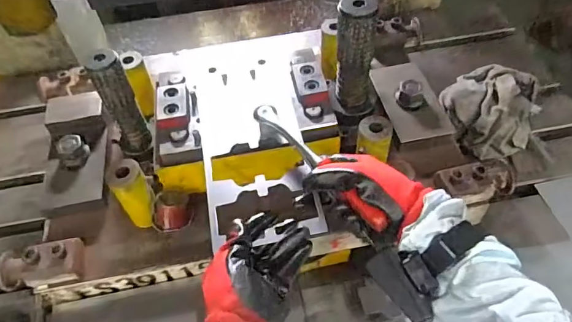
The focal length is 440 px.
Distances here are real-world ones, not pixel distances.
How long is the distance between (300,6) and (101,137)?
95.4cm

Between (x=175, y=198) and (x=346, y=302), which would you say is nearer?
(x=175, y=198)

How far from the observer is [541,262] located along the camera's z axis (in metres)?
0.635

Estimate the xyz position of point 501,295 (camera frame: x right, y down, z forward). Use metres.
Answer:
(0.171, 0.106, 0.350)

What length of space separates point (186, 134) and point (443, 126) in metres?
0.351

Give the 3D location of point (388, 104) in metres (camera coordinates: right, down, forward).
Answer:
(0.150, -0.082, 0.648)

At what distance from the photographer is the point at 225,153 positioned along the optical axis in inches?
20.81

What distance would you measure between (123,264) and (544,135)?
2.400 feet

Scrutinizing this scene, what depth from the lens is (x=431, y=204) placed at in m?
0.390

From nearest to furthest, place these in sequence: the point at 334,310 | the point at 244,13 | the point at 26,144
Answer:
the point at 334,310 < the point at 26,144 < the point at 244,13

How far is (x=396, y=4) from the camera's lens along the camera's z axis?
3.398ft

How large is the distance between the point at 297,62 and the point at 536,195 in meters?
0.452

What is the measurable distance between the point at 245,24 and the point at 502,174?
1035 millimetres

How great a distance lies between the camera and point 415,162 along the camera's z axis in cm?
65.6

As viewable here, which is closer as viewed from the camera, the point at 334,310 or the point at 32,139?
the point at 334,310

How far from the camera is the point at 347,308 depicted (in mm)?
612

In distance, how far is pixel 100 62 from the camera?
0.497 metres

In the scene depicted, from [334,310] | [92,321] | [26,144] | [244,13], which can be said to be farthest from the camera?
[244,13]

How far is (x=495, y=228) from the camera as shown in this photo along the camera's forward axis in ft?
2.379

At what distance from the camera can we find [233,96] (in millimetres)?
588

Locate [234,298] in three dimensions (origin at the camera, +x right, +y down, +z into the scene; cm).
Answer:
(-4.5, 12.0, 38.3)

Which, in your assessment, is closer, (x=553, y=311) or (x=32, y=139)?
(x=553, y=311)

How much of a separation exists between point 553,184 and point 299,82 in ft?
1.549
